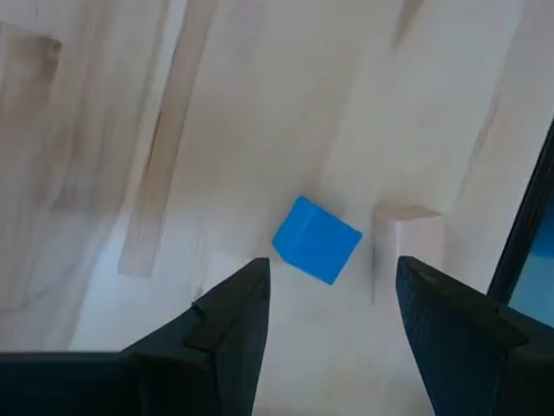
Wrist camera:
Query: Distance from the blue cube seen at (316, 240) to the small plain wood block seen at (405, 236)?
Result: 64 mm
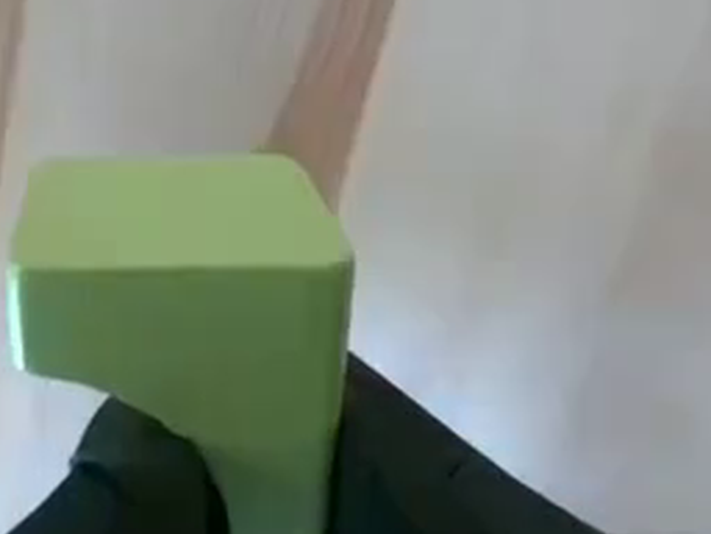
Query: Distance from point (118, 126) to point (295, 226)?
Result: 75 mm
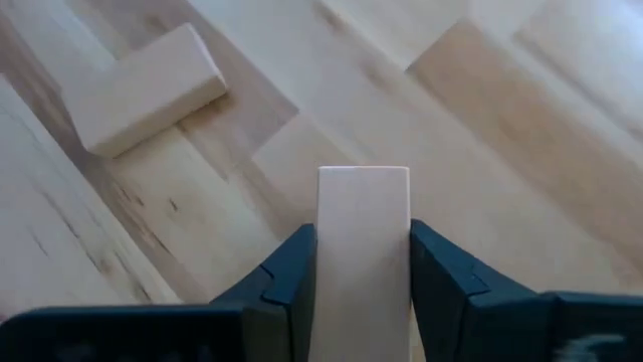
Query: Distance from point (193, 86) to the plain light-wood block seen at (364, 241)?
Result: 95 mm
